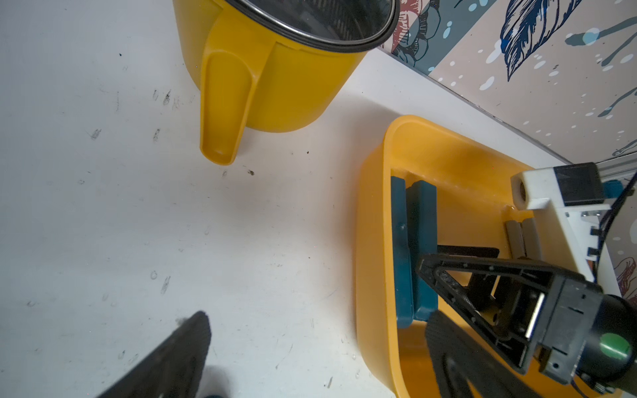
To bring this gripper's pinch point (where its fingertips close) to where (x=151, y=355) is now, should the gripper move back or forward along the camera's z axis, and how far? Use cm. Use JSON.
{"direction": "back", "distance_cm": 2.6}

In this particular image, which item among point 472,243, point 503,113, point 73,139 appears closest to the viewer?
point 73,139

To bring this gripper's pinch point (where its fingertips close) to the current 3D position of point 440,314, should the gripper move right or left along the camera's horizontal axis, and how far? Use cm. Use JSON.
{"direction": "right", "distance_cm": 4.8}

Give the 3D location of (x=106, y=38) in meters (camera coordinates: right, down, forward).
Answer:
(-0.188, -0.130, 0.198)

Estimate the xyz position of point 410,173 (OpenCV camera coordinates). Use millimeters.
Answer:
(123, -26, 296)

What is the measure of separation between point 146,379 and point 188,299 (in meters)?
0.124

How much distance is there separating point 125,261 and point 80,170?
73 millimetres

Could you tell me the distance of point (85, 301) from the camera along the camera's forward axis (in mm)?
149

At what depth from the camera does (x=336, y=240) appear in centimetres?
23.6

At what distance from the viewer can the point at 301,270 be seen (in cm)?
21.2

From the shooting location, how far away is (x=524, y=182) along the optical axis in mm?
189

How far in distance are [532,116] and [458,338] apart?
0.625 metres

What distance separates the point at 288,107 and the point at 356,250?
14.2 centimetres

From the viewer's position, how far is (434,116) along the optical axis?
1.210 ft

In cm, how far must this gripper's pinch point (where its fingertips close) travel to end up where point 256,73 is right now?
11.7

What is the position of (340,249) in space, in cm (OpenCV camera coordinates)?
(2.5, 5.4, 23.5)

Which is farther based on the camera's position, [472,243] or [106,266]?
[472,243]

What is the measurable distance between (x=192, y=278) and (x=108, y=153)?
0.114 metres

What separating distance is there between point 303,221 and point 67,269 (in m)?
0.173

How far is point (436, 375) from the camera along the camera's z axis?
3.44 inches

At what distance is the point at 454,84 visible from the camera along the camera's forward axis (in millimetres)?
443

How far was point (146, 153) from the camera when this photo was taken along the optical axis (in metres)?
0.187

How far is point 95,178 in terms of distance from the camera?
6.64 inches

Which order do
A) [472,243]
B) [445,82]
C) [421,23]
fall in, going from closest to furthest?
[472,243] < [421,23] < [445,82]

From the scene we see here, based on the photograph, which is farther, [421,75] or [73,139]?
[421,75]

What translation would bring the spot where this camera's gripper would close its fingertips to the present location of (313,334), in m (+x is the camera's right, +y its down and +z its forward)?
(-0.004, 0.067, 0.106)

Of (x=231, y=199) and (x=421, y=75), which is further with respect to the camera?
(x=421, y=75)
